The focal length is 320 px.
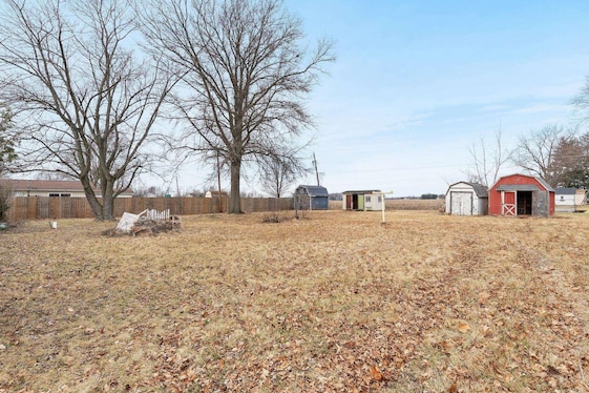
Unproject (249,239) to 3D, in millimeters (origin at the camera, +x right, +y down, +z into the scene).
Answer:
(-1640, 1557, 11750)

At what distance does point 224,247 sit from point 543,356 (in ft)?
26.8

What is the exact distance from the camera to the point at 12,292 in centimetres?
601

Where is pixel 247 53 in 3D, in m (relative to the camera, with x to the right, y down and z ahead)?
(-3.11, -9.54, 20.98)

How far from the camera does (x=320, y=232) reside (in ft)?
44.2

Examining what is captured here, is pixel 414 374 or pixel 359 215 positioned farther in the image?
pixel 359 215

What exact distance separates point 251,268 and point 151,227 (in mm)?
6731

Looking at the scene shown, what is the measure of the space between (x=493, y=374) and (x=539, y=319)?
1.97 m

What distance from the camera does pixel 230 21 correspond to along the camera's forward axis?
20.3 m

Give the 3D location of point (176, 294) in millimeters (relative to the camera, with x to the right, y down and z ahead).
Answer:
(-2270, 1902, 6297)

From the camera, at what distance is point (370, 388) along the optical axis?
145 inches

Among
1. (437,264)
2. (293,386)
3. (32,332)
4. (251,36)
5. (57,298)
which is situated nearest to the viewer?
(293,386)

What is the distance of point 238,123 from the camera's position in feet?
66.9

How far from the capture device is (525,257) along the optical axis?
869 cm

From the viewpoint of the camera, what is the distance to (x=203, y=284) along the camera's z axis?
6.85 metres

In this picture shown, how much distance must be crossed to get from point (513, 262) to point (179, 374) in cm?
853

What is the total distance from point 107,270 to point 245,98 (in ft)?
53.1

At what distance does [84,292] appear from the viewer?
6.24 m

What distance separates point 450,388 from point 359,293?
274 centimetres

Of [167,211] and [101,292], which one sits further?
[167,211]

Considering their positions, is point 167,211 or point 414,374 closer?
point 414,374

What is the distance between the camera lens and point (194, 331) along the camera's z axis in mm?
4896

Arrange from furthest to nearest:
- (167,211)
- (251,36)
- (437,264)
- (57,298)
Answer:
1. (251,36)
2. (167,211)
3. (437,264)
4. (57,298)
